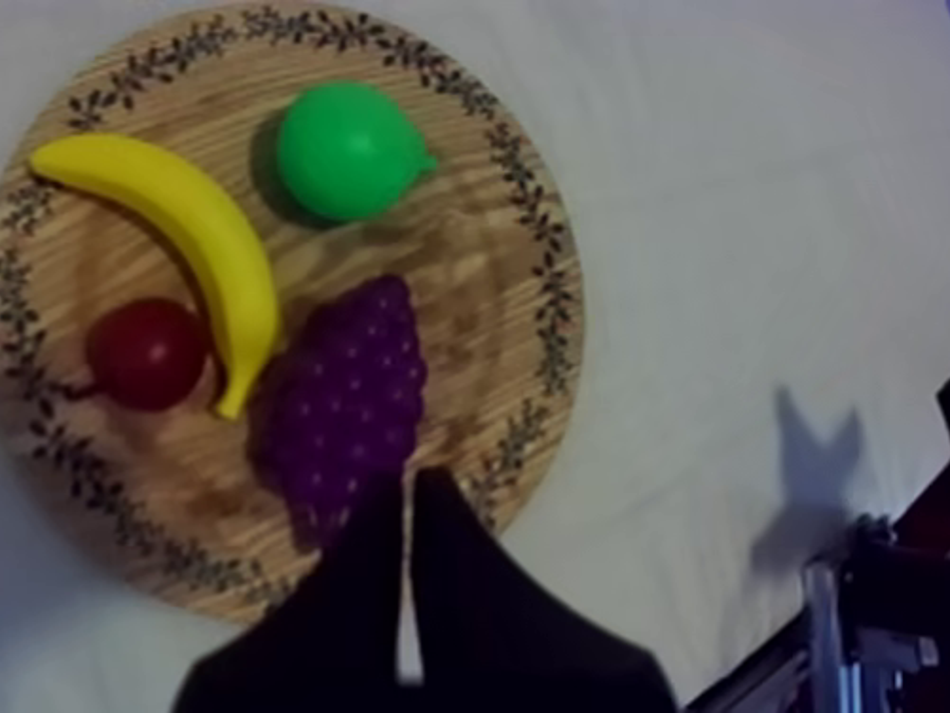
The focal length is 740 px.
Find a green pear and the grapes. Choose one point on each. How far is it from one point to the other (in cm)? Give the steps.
Green pear: at (346, 150), depth: about 33.7 cm
Grapes: at (338, 399), depth: about 32.9 cm
Offset across the image: about 11.6 cm
Depth offset = 33.7 - 32.9 = 0.8 cm
Distance = sqrt(offset across the image^2 + depth offset^2) = sqrt(11.6^2 + 0.8^2) = 11.6 cm
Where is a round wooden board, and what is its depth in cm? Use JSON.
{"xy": [492, 247], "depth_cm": 41.3}
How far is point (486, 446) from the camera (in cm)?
39.5
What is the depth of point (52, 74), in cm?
34.7
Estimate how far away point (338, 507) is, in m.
0.324
